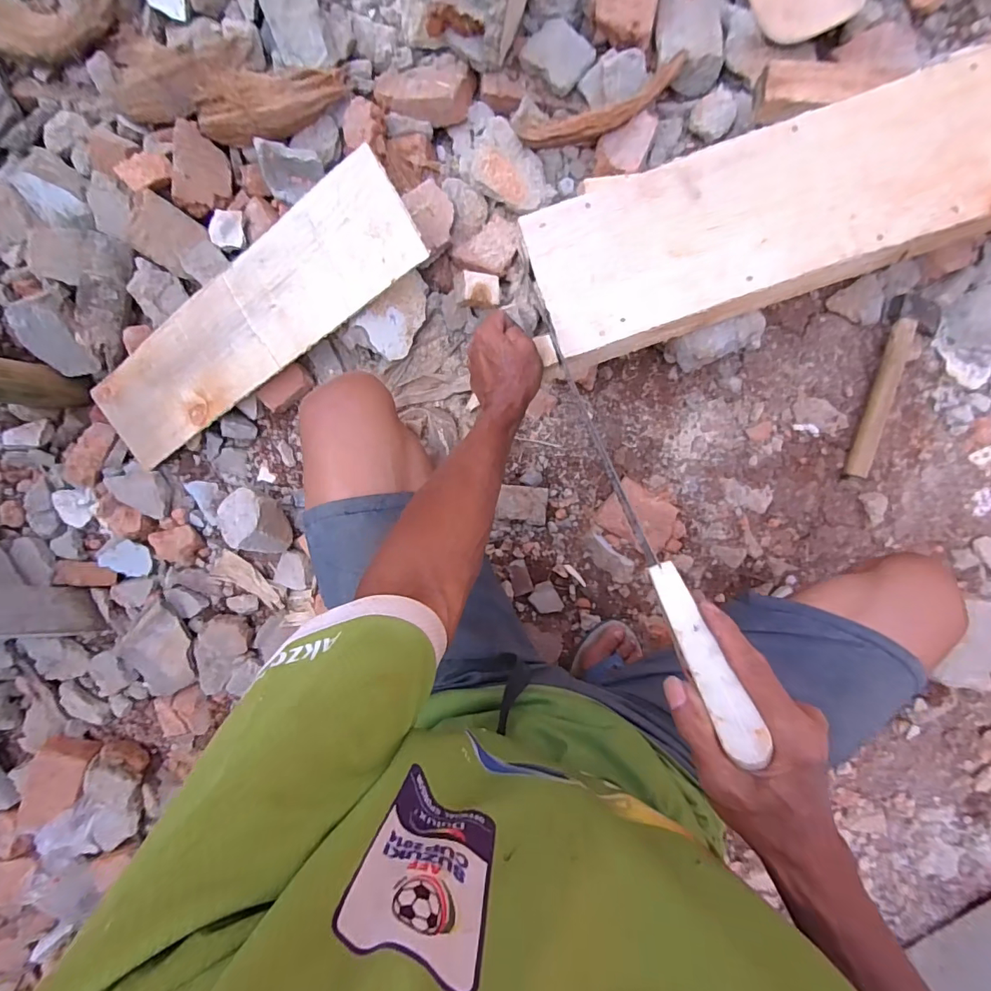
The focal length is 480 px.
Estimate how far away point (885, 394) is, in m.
0.641
